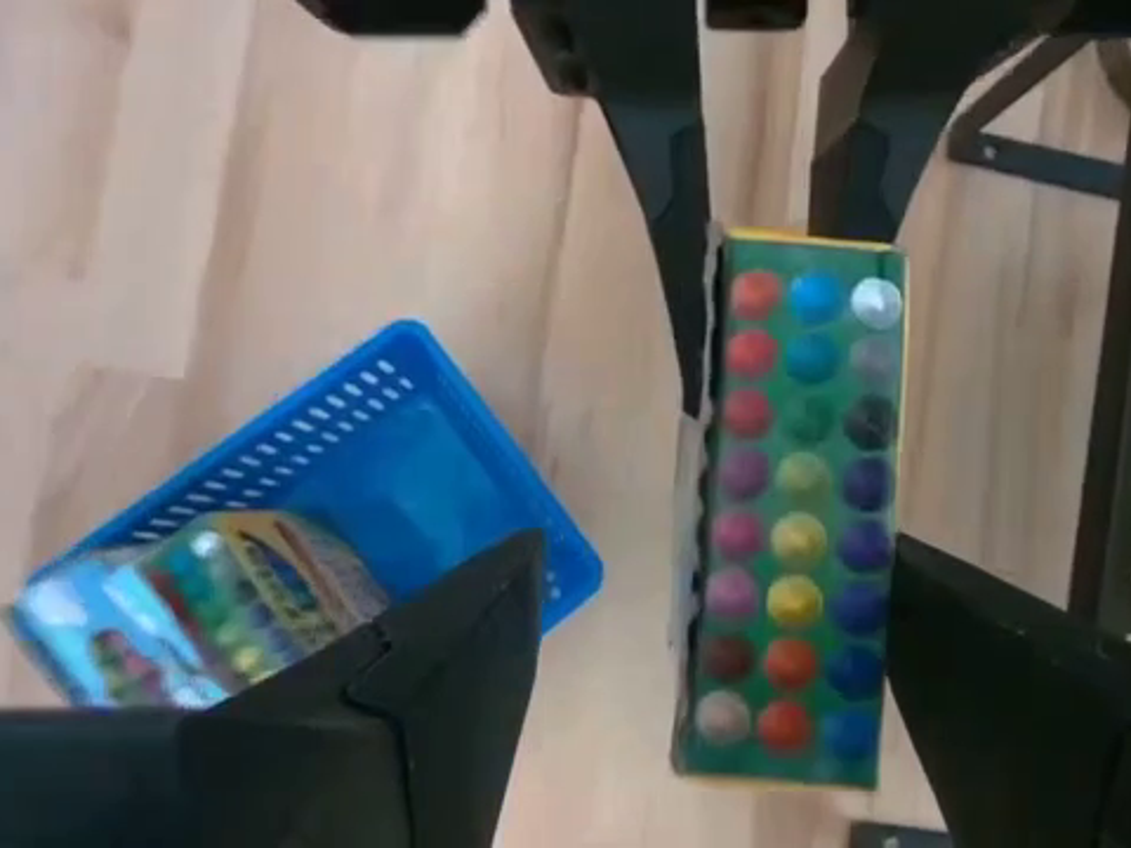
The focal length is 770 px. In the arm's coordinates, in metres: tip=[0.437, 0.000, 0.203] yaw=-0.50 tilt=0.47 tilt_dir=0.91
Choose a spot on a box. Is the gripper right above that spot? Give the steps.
Box: at (795, 505)
Spot straight below the gripper: (721, 558)
Gap right in the image ≈ 0.007 m
Gap up in the image ≈ 0.007 m
Image right, in the arm's axes = (cos(yaw), sin(yaw)) = (cos(-0.50), sin(-0.50)) = (0.878, -0.479)
Image up, in the arm's axes = (-sin(yaw), cos(yaw)) = (0.479, 0.878)
Move = gap right × image right + gap up × image up = 0.007 × (0.878, -0.479) + 0.007 × (0.479, 0.878) = (0.009, 0.003) m
Goal = tip + move = (0.437, 0.000) + (0.009, 0.003) = (0.446, 0.003) m
Distance to move = √(0.009² + 0.003²) = 0.009 m
Lined up (within 0.02 m)? 0.009 < 0.02, so yes
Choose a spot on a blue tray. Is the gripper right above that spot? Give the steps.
Blue tray: at (375, 498)
Spot straight below the gripper: (721, 558)
Gap right in the image ≈ -0.103 m
Gap up in the image ≈ 0.010 m
Image right, in the arm's axes = (cos(yaw), sin(yaw)) = (cos(-0.50), sin(-0.50)) = (0.878, -0.479)
Image up, in the arm's axes = (-sin(yaw), cos(yaw)) = (0.479, 0.878)
Move = gap right × image right + gap up × image up = -0.103 × (0.878, -0.479) + 0.010 × (0.479, 0.878) = (-0.086, 0.058) m
Goal = tip + move = (0.437, 0.000) + (-0.086, 0.058) = (0.351, 0.058) m
Distance to move = √((-0.086)² + 0.058²) = 0.104 m
Lined up (within 0.02 m)? 0.104 ≥ 0.02, so no
